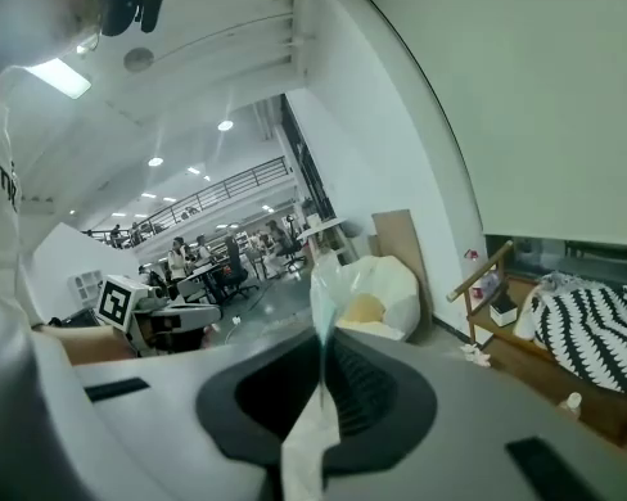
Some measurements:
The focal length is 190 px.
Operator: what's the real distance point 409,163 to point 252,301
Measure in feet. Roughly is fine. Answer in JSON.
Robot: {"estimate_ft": 10}
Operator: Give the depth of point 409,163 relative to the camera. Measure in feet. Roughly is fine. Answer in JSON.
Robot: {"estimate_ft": 3}
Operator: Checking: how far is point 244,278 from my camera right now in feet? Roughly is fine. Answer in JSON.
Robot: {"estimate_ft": 12}
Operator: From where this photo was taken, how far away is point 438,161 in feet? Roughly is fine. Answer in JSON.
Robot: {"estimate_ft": 3}
